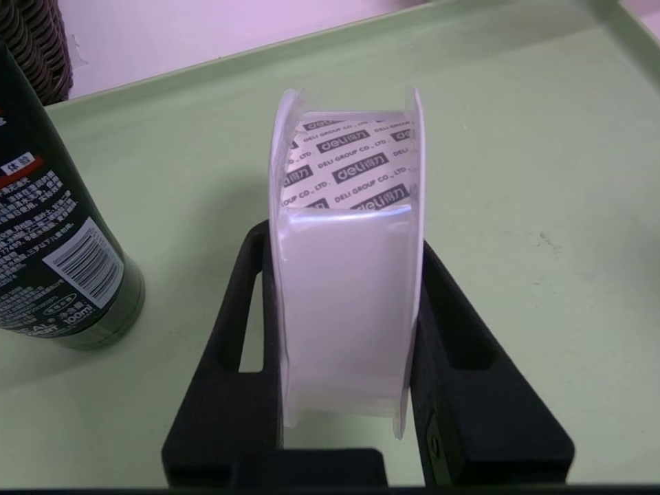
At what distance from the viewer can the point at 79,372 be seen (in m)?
0.183

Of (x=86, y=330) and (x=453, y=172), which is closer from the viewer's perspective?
(x=86, y=330)

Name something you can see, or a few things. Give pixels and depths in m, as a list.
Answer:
- white roll (349,276): 0.130 m
- tray (548,206): 0.220 m

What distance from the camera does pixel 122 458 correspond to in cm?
16.9

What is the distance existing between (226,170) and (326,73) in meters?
0.083

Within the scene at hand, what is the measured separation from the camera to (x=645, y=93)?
0.250m

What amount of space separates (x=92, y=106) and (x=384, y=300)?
20.4 centimetres

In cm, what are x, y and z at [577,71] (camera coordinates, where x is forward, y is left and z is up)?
(25.6, -13.7, 9.8)

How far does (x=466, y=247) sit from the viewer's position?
210 millimetres

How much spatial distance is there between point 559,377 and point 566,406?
0.011m

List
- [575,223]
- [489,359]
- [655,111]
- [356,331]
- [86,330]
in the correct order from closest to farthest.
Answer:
1. [489,359]
2. [356,331]
3. [86,330]
4. [575,223]
5. [655,111]

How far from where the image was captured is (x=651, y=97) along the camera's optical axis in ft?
0.816

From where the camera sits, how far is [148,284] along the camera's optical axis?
200 mm

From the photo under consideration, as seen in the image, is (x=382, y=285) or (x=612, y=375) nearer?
(x=382, y=285)

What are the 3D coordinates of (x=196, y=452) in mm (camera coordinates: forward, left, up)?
(86, 27, -41)

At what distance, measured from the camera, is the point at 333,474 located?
0.080m

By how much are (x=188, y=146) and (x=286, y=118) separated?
0.337 ft

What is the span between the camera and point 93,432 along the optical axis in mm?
173
